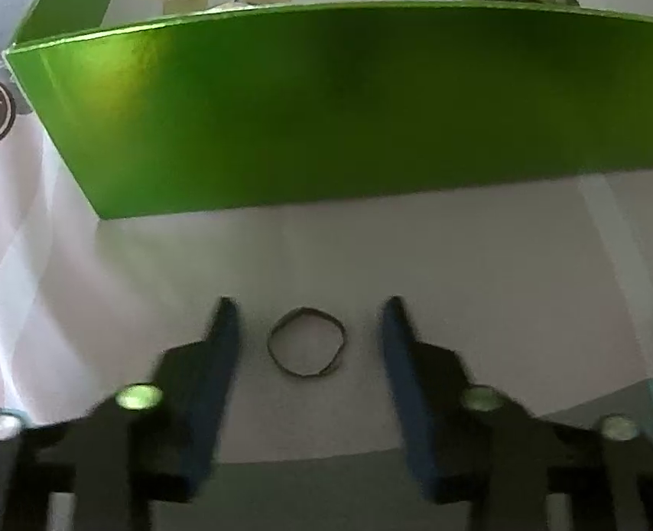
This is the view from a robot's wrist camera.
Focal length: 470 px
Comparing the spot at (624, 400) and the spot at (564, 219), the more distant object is the spot at (564, 219).
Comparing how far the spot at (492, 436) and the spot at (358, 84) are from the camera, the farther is the spot at (358, 84).
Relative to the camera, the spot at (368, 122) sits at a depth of 12.0 cm.
